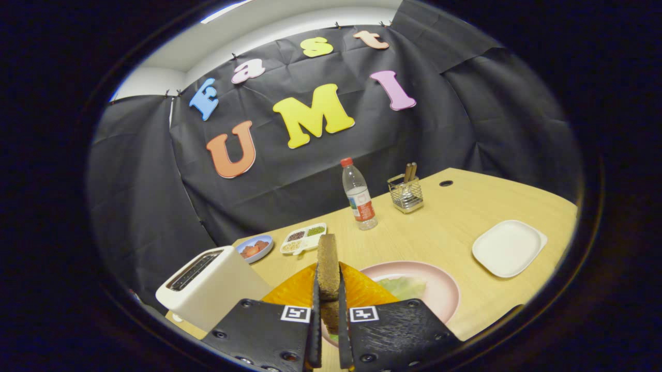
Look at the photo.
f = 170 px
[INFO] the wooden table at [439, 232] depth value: 312 mm
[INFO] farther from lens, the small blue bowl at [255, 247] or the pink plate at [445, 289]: the small blue bowl
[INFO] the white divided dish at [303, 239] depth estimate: 505 mm
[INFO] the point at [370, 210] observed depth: 456 mm
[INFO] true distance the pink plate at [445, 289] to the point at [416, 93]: 1011 mm
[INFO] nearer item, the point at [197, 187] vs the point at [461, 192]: the point at [461, 192]
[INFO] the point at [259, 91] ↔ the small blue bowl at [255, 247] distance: 902 mm
